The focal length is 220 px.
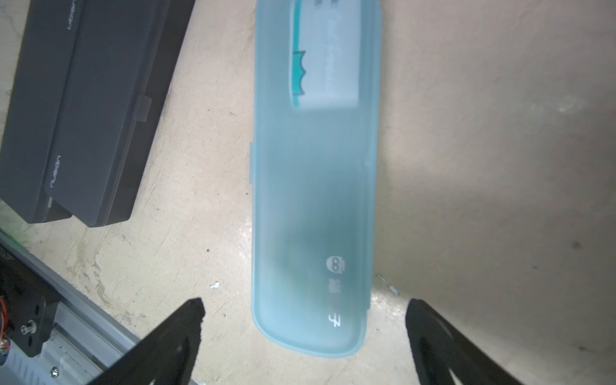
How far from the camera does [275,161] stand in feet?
0.450

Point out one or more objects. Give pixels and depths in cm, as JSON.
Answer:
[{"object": "light blue case", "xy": [313, 186], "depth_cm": 13.1}]

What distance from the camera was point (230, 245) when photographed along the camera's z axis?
0.166 meters

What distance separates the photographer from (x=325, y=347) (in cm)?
13.2

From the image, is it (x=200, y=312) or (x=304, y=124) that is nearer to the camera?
(x=200, y=312)

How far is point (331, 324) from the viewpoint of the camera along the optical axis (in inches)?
5.13

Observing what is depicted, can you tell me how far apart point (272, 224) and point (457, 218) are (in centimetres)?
10.9

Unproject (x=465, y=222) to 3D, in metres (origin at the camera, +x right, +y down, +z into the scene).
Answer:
(0.091, 0.016, 0.122)

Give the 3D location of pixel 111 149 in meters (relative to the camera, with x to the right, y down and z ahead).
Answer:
(-0.147, -0.030, 0.164)

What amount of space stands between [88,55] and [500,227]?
30.2 centimetres

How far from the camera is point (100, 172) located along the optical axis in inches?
6.62

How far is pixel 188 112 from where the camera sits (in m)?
0.173

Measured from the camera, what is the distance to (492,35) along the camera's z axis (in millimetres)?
116

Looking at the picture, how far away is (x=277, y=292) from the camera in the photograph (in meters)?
0.139

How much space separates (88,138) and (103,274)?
4.76 inches

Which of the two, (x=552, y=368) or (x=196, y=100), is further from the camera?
(x=196, y=100)

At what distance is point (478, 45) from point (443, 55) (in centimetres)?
1.7

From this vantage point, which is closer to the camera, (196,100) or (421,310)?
(421,310)
